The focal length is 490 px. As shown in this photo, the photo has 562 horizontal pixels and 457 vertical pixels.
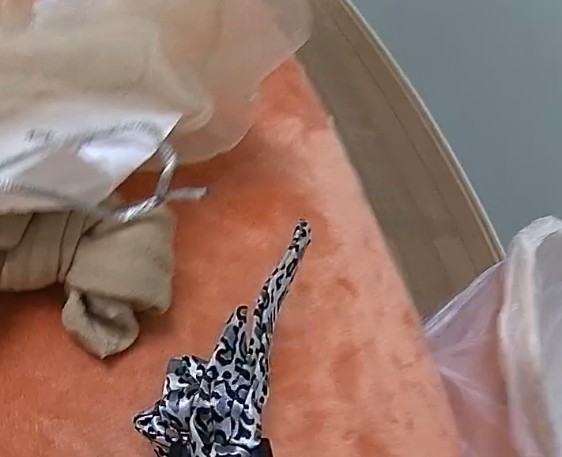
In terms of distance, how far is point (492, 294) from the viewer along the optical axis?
0.805 ft

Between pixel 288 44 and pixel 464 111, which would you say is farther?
pixel 464 111

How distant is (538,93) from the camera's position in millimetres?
941

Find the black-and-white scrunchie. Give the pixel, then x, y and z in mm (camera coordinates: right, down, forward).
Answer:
(225, 402), at (-13, 43, 115)

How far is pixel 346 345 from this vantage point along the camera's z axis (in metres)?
0.19

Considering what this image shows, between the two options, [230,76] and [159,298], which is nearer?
[159,298]

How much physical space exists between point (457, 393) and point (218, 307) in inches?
5.33

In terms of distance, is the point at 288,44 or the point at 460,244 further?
the point at 460,244

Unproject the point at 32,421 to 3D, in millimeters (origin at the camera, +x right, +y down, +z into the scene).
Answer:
(-76, 57, 126)

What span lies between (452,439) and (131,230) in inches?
6.46

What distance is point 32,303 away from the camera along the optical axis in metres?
0.15

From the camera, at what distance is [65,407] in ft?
0.44

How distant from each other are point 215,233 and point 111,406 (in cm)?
8.2

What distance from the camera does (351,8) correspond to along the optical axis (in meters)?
1.43

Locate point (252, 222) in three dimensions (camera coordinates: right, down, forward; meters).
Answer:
(-0.012, -0.003, 0.207)

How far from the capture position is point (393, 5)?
1.29 metres

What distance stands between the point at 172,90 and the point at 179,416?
9.8 centimetres

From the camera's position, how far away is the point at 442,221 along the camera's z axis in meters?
1.11
